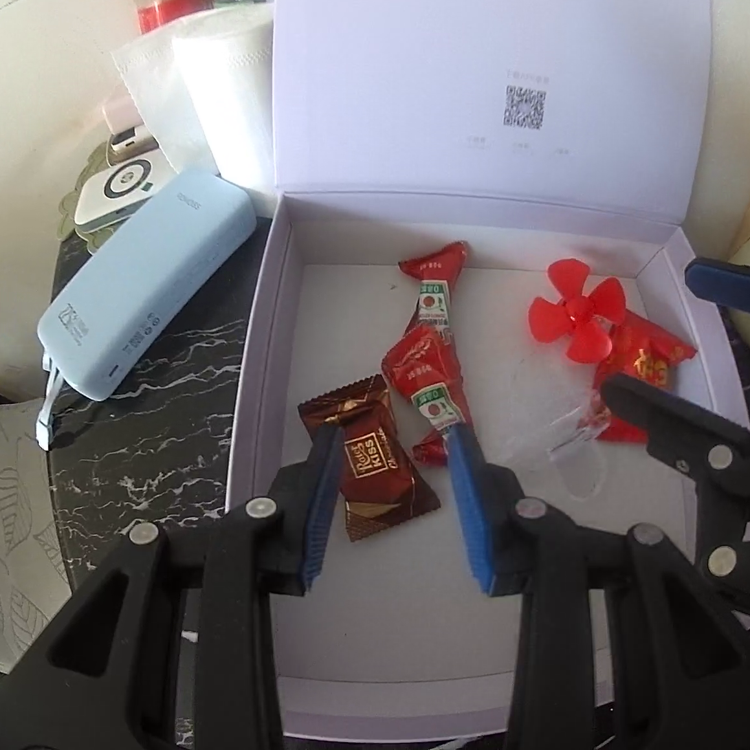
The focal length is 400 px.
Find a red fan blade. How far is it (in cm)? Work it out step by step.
Position in the image: (548, 321)
Endpoints: (536, 297), (557, 338)
Span in pixels = sqrt((557 - 536)^2 + (338 - 297)^2) = 46 px
Real span ≈ 2.3 cm
Depth = focal length * real span / span in pixels = 400 * 2.3 / 46 = 20.0 cm
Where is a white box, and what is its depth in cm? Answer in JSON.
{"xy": [394, 649], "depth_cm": 13.3}
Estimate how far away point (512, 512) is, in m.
0.076
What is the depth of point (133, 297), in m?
0.179
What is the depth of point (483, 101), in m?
0.153
